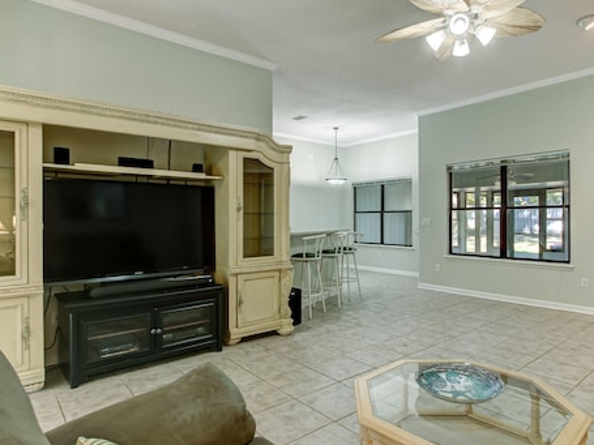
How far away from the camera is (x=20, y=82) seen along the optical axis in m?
3.22

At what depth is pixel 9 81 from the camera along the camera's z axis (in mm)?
3185

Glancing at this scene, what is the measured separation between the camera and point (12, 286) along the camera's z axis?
2.86 meters

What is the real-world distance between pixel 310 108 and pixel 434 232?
9.61 ft

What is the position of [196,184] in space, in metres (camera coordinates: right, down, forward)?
(-0.96, -0.38, 3.87)

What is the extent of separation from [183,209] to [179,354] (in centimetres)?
127

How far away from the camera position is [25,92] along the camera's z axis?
281 cm

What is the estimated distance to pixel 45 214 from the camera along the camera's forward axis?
3049 millimetres

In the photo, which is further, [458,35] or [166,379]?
[166,379]

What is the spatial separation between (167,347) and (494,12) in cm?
354

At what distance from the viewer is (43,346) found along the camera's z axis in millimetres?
3023

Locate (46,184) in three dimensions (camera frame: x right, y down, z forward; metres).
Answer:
(-1.83, -0.28, 3.05)

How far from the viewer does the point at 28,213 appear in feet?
9.51

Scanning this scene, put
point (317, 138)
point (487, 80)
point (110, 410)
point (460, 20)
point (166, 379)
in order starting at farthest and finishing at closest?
point (317, 138)
point (487, 80)
point (166, 379)
point (460, 20)
point (110, 410)

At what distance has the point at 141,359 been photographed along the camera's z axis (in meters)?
3.23

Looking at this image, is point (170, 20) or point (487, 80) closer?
point (170, 20)

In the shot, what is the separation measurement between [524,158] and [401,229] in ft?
11.2

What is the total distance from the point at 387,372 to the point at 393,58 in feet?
11.2

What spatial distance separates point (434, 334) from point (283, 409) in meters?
2.04

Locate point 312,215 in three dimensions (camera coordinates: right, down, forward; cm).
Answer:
(41, -16, 885)

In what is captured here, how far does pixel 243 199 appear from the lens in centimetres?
383

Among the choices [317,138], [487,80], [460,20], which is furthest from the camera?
[317,138]

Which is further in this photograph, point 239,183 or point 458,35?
point 239,183
